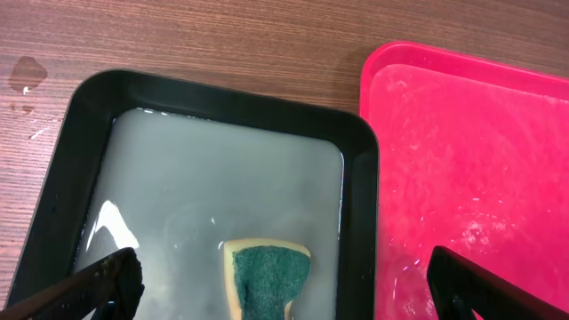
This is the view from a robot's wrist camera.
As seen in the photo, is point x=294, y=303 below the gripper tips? yes
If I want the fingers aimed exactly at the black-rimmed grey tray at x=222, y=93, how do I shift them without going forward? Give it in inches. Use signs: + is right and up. (-1.5, 1.2)
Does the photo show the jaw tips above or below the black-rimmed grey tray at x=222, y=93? below
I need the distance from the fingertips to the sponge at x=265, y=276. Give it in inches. 3.1
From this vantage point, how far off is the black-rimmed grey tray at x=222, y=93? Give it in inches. 7.1
